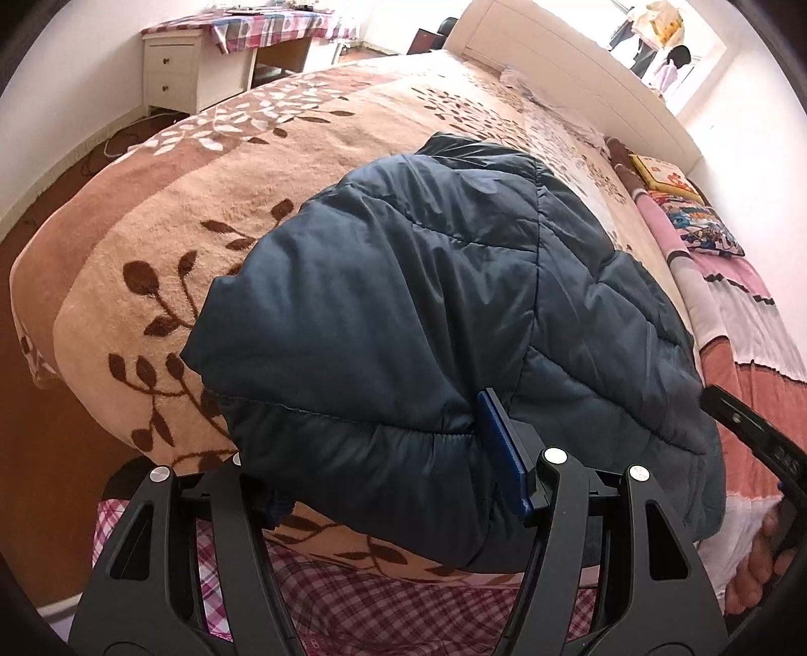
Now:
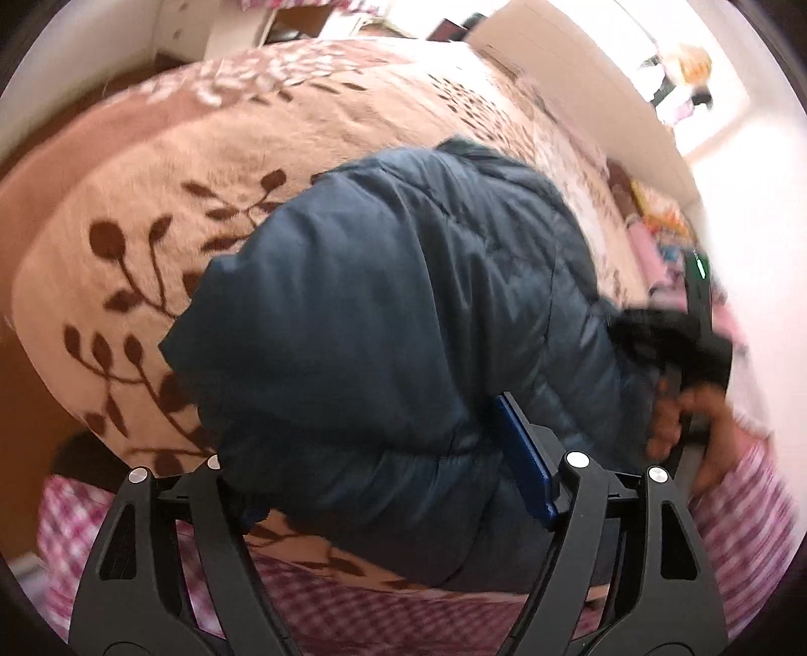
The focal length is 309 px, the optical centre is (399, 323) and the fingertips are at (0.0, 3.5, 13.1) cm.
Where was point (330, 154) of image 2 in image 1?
[330, 178]
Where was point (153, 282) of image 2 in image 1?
[187, 308]
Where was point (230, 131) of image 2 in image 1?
[235, 171]
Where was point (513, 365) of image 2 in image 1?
[495, 344]
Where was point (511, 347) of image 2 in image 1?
[488, 328]
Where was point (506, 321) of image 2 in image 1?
[478, 305]
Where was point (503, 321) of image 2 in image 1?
[475, 305]
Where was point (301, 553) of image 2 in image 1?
[342, 543]
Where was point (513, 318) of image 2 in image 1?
[486, 300]
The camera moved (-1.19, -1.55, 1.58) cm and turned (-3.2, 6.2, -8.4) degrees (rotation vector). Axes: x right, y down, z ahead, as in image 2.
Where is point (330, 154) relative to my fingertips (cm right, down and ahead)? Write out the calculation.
Match in image 1: (330, 178)
Lens distortion: too large to triangulate
Depth by eye ≈ 22.4 cm
Right of the camera ≈ -5.7 cm
Down from the camera ≈ -14.0 cm
From the fingertips = (right, down, depth) - fingertips = (-5.7, -14.0, 22.4) - (0.0, 3.5, 13.1) = (-5.7, -17.5, 9.3) cm
Is that point where the fingertips would close? no
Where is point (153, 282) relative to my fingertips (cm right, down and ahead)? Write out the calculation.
Match in image 1: (187, 308)
Lens distortion: significant, but it mostly cancels in the depth
Without the rotation = (187, 308) rotated by (3.2, -6.2, 8.4) degrees = (138, 252)
Parallax in y = 252 - 282 = -30 px
Pixels from centre = 252 - 323 = -71 px
Depth = (focal length × move down - pixels from centre × move ahead) / parallax = (309 × (-1.55) - (-71) × 1.58) / (-30) = (-478.95 - (-112.18)) / (-30) = -366.77 / (-30) = 12.2 cm
Right of the camera ≈ -12.9 cm
Down from the camera ≈ -2.1 cm
From the fingertips = (right, down, depth) - fingertips = (-12.9, -2.1, 12.2) - (0.0, 3.5, 13.1) = (-12.9, -5.6, -0.9) cm
Is that point where the fingertips would close? no
